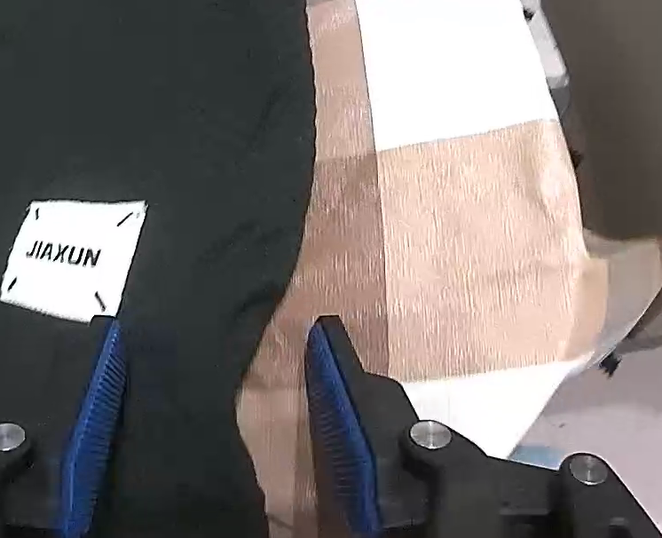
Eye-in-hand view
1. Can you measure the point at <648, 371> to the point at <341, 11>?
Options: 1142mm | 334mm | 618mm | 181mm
334mm
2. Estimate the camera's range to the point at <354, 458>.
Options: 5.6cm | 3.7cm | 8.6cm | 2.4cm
8.6cm
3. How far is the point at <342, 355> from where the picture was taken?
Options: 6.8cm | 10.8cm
10.8cm
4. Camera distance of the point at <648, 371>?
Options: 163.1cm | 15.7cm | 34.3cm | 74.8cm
34.3cm
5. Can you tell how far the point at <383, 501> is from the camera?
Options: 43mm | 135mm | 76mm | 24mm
76mm
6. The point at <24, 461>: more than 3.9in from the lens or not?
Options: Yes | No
No
